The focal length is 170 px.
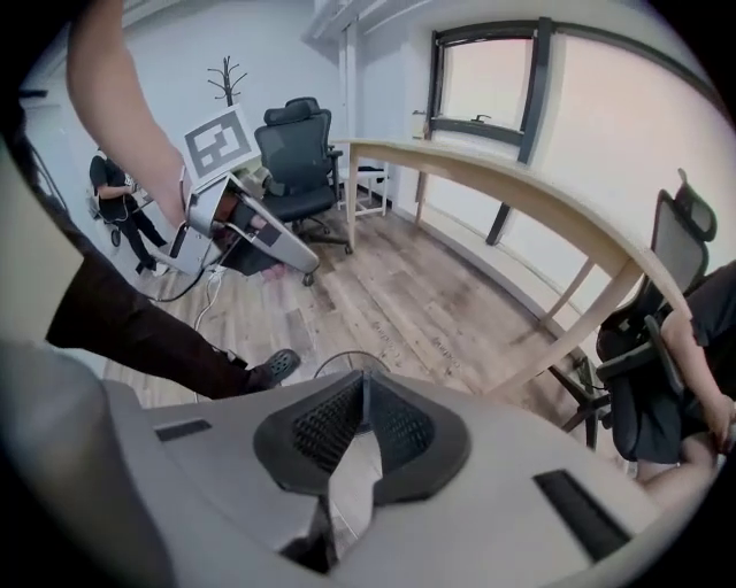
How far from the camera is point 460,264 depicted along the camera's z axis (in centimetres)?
119.9

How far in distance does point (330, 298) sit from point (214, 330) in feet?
2.34

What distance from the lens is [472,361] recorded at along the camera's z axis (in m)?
0.72

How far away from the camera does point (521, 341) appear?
762mm

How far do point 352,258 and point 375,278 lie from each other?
0.26 m

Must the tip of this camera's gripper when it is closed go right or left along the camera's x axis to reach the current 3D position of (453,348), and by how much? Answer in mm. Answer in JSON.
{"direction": "right", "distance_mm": 418}

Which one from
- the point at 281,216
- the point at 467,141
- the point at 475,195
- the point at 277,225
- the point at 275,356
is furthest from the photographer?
the point at 475,195

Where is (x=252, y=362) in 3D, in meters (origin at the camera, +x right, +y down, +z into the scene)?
(-0.549, 0.345, 0.702)

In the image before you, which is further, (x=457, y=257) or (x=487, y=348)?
(x=457, y=257)

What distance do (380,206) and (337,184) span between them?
998mm

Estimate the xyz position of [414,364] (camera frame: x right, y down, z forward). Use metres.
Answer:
(0.204, 0.332, 0.721)

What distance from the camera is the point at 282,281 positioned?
1.07 metres

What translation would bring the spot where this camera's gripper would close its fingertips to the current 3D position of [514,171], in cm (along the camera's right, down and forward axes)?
(31.5, -30.3, 15.3)

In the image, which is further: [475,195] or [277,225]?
[475,195]

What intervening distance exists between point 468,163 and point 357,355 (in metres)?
0.80

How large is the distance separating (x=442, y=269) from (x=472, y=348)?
1.941 ft

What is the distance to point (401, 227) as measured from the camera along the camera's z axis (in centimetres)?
156.2

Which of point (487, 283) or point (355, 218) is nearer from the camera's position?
point (487, 283)

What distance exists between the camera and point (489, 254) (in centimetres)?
116.8

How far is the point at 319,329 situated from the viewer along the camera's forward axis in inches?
33.32

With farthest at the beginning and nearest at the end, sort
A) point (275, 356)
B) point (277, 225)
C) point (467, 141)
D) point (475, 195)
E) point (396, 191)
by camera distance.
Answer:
point (396, 191) → point (475, 195) → point (467, 141) → point (275, 356) → point (277, 225)

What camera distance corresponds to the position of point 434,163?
43.5 centimetres

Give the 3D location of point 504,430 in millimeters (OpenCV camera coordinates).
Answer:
(46, 48, 41)

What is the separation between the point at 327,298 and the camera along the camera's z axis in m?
0.98

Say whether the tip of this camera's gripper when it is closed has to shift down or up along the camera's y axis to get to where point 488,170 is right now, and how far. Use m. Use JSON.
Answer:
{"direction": "up", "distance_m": 0.333}

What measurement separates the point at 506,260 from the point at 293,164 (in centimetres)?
158.6

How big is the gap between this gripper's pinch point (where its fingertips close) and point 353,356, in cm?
69.3
